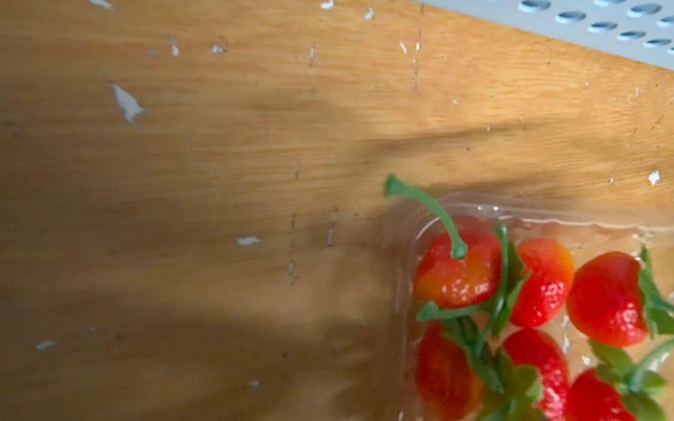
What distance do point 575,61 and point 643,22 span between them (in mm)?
35

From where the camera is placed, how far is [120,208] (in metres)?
0.109

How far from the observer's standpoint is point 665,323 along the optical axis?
0.110 metres

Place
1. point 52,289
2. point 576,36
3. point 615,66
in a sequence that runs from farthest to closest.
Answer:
1. point 615,66
2. point 576,36
3. point 52,289

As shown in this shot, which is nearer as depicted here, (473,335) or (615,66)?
(473,335)

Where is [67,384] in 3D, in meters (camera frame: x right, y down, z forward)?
(-0.055, 0.035, 0.107)

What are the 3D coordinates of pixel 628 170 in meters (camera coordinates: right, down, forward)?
(0.124, -0.016, 0.154)

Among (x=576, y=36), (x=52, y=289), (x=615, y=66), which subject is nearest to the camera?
(x=52, y=289)

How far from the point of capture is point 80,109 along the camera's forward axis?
0.106m

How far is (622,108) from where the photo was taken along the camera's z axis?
0.498 feet

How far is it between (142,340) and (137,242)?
2.1 cm

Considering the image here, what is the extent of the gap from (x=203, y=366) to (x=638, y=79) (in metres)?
0.187

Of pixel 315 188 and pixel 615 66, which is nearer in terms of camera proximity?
pixel 315 188

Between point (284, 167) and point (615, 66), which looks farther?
point (615, 66)

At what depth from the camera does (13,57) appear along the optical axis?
103mm

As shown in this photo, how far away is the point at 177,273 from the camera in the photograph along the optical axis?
0.367 ft

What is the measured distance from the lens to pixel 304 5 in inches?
4.59

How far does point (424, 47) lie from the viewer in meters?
0.126

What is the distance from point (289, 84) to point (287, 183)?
0.025 meters

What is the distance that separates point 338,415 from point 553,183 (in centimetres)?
10.4

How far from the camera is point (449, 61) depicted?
0.129 m

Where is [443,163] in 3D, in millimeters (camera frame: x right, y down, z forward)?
(34, -14, 130)
